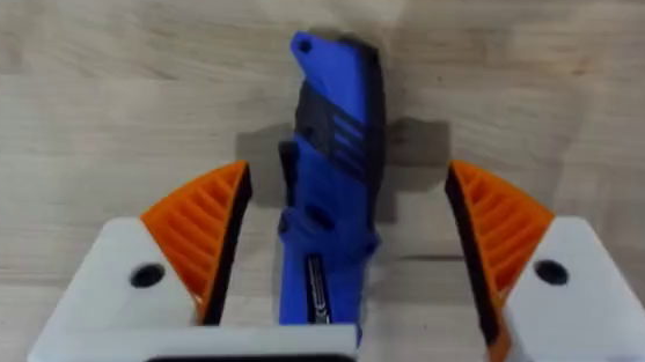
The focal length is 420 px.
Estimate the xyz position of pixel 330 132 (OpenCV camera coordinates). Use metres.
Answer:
(0.004, -0.024, 0.211)

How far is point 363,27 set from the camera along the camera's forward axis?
0.229 m

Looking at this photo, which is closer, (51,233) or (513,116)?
(513,116)

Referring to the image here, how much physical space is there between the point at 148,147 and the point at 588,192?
26.5cm

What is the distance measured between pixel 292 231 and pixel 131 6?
0.152m

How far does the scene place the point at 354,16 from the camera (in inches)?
8.97

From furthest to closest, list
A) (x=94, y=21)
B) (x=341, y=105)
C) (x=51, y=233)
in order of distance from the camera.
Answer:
1. (x=51, y=233)
2. (x=94, y=21)
3. (x=341, y=105)

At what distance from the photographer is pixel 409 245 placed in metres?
0.265

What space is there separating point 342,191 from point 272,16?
10.3 cm

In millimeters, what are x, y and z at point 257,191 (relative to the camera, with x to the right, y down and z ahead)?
(-39, 6, 260)

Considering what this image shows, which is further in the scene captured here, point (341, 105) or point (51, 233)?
point (51, 233)

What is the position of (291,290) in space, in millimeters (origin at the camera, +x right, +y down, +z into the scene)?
(-17, 61, 238)

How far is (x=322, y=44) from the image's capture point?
0.202 meters

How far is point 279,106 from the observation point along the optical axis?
0.802 ft

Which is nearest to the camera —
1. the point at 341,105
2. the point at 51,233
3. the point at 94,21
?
the point at 341,105

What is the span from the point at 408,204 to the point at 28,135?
0.758ft

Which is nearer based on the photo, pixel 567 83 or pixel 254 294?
pixel 567 83

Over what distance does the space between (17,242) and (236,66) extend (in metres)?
0.184

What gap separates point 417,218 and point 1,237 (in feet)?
0.866

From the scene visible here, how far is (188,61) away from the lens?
0.789 ft

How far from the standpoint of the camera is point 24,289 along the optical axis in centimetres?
29.0

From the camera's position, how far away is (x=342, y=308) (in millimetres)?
239

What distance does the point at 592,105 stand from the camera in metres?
0.233
